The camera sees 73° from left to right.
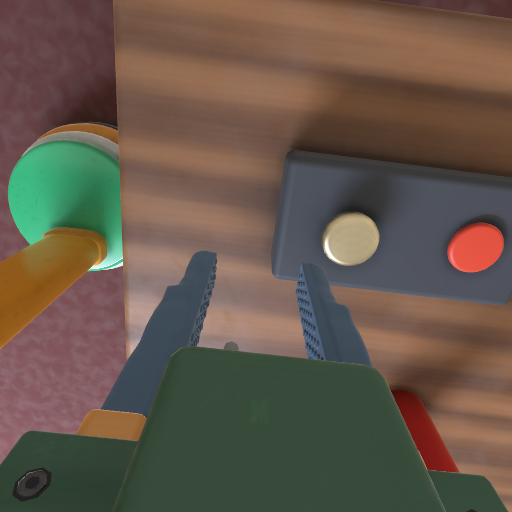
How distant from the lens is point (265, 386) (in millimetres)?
43

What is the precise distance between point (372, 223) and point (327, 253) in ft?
0.11

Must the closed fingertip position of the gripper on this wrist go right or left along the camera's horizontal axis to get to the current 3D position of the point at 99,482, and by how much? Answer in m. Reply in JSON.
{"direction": "left", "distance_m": 0.024}

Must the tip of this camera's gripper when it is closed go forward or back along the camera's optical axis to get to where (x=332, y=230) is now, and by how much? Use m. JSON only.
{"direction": "forward", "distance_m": 0.044}

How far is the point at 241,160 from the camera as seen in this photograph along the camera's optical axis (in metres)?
0.26

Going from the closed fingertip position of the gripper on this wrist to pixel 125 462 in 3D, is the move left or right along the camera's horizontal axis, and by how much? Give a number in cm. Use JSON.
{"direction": "left", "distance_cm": 2.1}

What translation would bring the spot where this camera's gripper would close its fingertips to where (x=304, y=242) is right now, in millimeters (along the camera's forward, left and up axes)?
(71, -33, 18)

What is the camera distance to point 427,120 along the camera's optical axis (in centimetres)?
24.8

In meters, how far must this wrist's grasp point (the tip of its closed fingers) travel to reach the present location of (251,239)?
0.12

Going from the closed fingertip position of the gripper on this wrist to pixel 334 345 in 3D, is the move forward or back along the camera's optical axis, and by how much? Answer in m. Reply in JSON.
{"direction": "back", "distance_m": 0.062}

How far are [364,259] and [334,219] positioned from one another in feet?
0.11

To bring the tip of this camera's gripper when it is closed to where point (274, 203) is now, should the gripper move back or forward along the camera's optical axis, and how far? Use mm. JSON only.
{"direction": "forward", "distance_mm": 106}

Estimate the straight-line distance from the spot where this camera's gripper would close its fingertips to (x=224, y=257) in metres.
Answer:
0.13

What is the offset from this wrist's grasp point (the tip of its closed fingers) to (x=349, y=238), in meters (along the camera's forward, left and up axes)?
(0.045, -0.058, 0.019)

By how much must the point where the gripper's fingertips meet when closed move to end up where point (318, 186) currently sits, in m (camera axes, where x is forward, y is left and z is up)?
(0.055, -0.040, 0.054)

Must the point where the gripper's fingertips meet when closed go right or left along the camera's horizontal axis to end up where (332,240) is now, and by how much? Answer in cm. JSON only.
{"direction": "right", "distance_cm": 4.7}

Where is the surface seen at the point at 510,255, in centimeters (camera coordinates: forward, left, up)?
(23.9, -17.8, 0.0)

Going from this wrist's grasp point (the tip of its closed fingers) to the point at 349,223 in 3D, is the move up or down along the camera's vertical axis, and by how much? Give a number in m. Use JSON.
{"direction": "up", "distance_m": 0.028}

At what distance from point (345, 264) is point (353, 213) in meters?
0.03

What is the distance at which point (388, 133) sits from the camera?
25.2 centimetres
